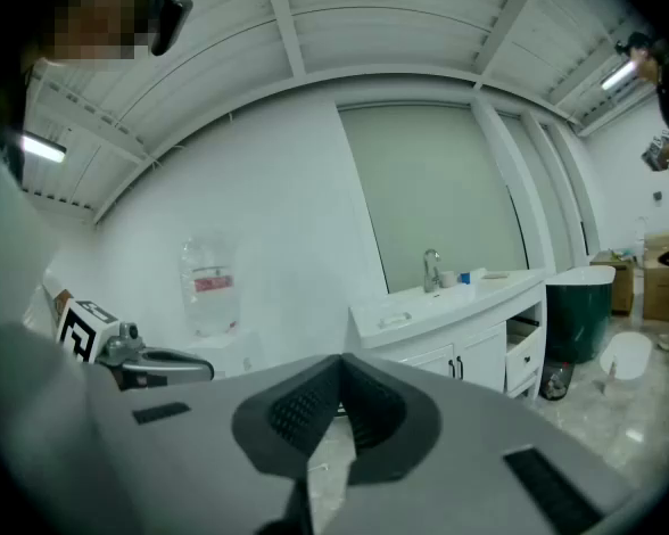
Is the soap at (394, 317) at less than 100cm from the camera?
yes
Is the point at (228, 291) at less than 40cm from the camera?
no
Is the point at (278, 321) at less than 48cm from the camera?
no
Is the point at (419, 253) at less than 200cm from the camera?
yes
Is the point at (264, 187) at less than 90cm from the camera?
no
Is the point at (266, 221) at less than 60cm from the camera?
no
